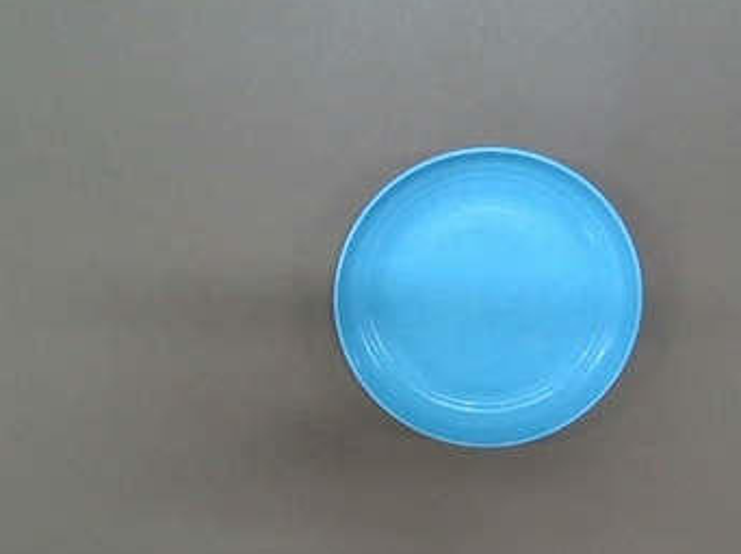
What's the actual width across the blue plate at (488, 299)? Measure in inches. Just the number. 7.8
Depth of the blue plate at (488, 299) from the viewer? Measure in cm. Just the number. 55.5
